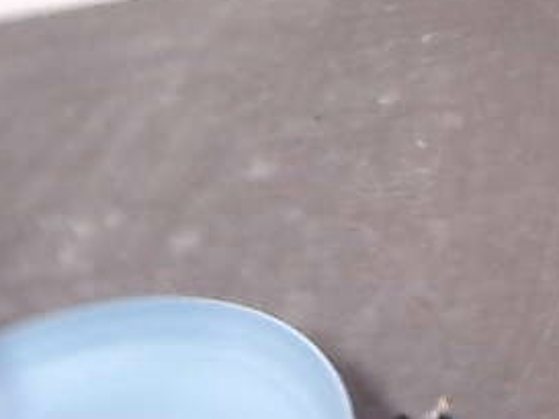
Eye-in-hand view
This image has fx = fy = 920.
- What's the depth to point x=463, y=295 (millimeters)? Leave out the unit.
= 345
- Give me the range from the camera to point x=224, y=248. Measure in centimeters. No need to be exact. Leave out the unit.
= 42
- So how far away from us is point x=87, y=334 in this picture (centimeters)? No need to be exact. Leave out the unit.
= 36
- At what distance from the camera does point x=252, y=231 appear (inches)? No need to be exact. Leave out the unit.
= 17
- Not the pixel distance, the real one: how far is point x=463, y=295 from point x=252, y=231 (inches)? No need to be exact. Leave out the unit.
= 5
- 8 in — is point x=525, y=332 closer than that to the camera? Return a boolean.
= false
